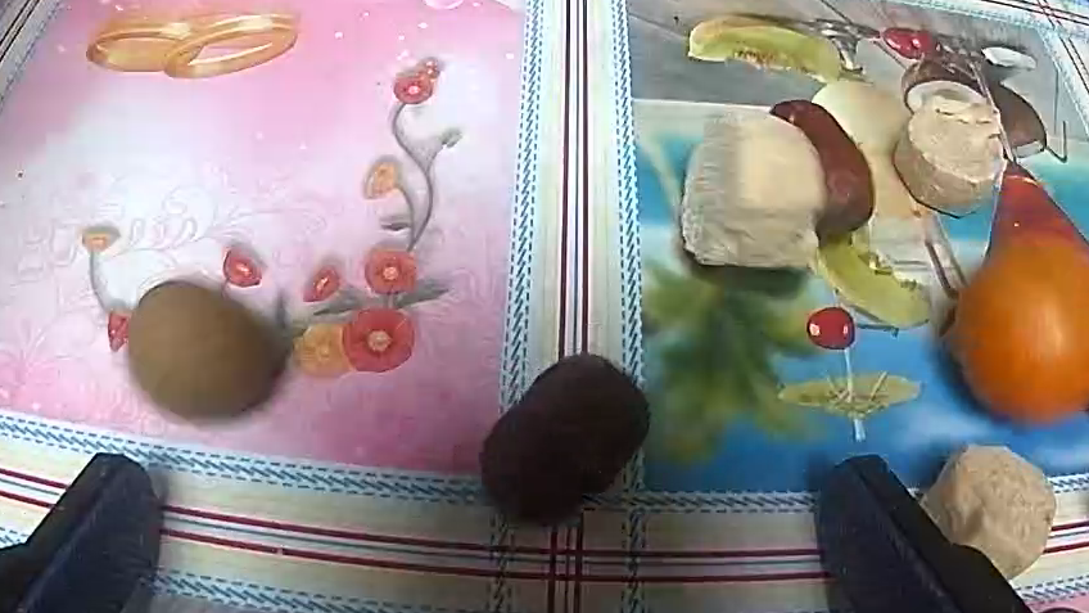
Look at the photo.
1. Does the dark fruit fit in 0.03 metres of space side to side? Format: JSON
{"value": true}
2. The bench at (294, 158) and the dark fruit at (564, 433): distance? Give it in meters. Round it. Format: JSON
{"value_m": 0.08}
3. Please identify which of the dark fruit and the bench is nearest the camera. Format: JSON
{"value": "dark fruit"}
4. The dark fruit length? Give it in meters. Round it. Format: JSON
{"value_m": 0.03}
